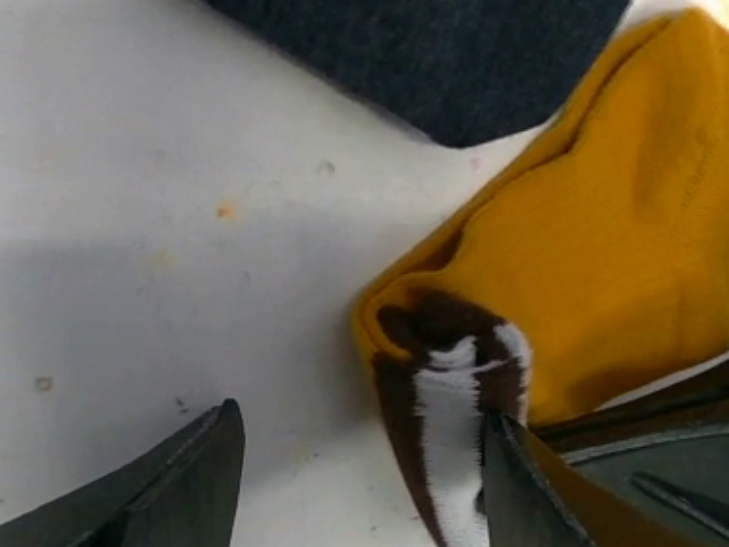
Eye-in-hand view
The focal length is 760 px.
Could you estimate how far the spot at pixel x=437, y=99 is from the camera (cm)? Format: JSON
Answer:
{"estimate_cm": 14.2}
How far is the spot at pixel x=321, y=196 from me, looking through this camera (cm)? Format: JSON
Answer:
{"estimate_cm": 15.0}
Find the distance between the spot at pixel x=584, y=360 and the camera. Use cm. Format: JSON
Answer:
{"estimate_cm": 19.6}
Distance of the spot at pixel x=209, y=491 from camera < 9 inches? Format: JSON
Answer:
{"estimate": true}
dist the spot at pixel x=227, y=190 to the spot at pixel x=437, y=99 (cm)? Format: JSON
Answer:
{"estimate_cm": 4.2}
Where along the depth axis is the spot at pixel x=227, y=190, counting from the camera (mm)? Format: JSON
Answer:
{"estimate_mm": 139}
